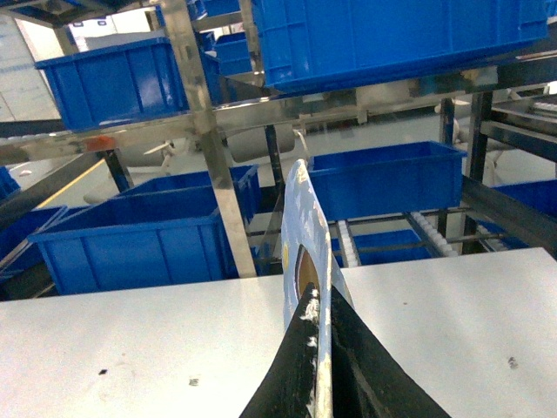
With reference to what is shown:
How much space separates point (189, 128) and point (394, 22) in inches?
13.89

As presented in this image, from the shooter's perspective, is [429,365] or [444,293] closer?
[429,365]

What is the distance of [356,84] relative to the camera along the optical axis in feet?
1.815

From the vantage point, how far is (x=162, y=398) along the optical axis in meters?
0.517

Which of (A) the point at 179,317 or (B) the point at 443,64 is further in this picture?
(A) the point at 179,317

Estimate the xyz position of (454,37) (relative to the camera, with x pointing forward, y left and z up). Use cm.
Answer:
(50.4, -24.0, 25.9)

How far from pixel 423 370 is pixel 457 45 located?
46.8 cm

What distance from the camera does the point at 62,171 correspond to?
112.7 centimetres

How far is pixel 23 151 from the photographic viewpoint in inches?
24.75

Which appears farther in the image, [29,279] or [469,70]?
[29,279]

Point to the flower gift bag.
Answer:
(301, 227)

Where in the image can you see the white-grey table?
[130, 331]

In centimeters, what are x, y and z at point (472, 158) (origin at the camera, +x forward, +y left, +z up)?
(122.0, -64.1, 20.4)

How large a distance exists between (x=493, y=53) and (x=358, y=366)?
59.7cm

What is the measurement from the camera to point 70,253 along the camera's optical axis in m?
0.813

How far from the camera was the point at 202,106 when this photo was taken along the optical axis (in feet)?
1.830

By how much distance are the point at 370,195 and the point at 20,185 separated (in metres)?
1.101

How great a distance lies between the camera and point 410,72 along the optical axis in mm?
540

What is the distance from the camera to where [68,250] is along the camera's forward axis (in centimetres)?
81.0
